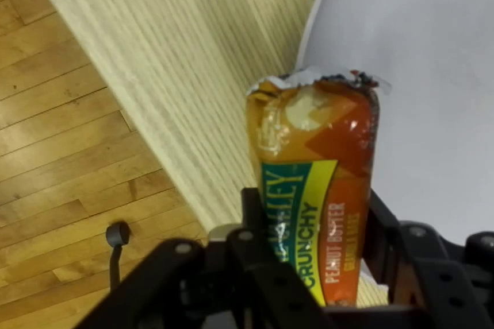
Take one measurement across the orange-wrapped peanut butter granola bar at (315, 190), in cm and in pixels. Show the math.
True size ≈ 3.4 cm
Opposite edges: (261, 190), (368, 190)
Size in the image = 368 − 261 = 107 px
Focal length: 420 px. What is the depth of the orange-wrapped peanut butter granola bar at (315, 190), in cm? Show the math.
Depth = focal length × true size / size in the image = 420 × 3.4 / 107 = 13.3 cm
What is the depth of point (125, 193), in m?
1.102
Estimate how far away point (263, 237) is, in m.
0.128
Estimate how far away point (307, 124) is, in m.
0.121
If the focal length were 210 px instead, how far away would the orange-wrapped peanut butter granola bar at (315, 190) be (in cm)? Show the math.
Depth = focal length × true size / size in the image = 210 × 3.4 / 107 = 6.7 cm
